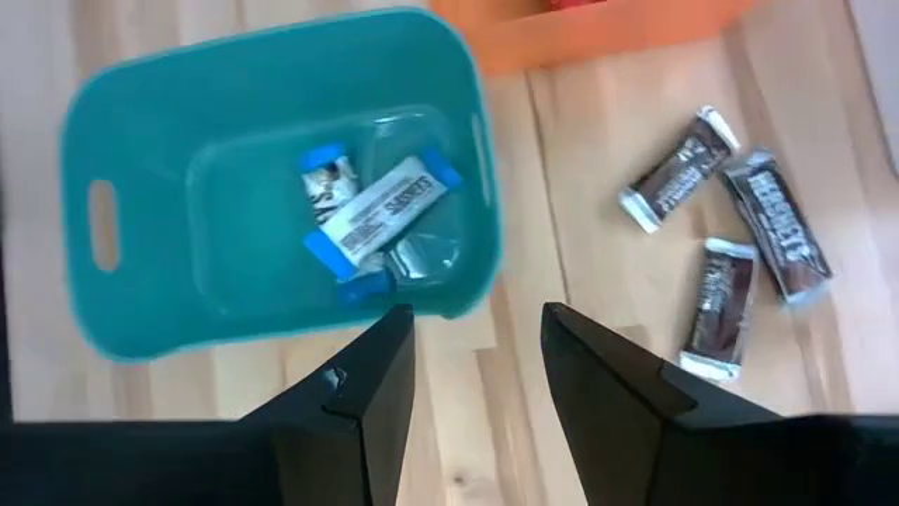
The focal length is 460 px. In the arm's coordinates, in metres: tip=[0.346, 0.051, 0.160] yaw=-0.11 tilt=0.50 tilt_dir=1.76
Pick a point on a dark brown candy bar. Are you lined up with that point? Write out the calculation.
Dark brown candy bar: pixel (766, 203)
Where the gripper would land: (509, 314)
Gap right in the image ≈ 0.141 m
Gap up in the image ≈ 0.062 m
Image right, in the arm's axes = (cos(yaw), sin(yaw)) = (cos(-0.11), sin(-0.11)) = (0.994, -0.110)
Image up, in the arm's axes = (-sin(yaw), cos(yaw)) = (0.110, 0.994)
Move = gap right × image right + gap up × image up = 0.141 × (0.994, -0.110) + 0.062 × (0.110, 0.994) = (0.147, 0.046) m
Goal = tip + move = (0.346, 0.051) + (0.147, 0.046) = (0.493, 0.097) m
Length of the move = √(0.147² + 0.046²) = 0.154 m
Lined up (within 0.02 m)? 0.154 ≥ 0.02, so no
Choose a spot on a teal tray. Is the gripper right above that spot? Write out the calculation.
Teal tray: pixel (194, 121)
Where the gripper would land: (509, 314)
Gap right in the image ≈ -0.179 m
Gap up in the image ≈ 0.111 m
Image right, in the arm's axes = (cos(yaw), sin(yaw)) = (cos(-0.11), sin(-0.11)) = (0.994, -0.110)
Image up, in the arm's axes = (-sin(yaw), cos(yaw)) = (0.110, 0.994)
Move = gap right × image right + gap up × image up = -0.179 × (0.994, -0.110) + 0.111 × (0.110, 0.994) = (-0.166, 0.130) m
Goal = tip + move = (0.346, 0.051) + (-0.166, 0.130) = (0.180, 0.181) m
Length of the move = √((-0.166)² + 0.130²) = 0.211 m
Lined up (within 0.02 m)? 0.211 ≥ 0.02, so no
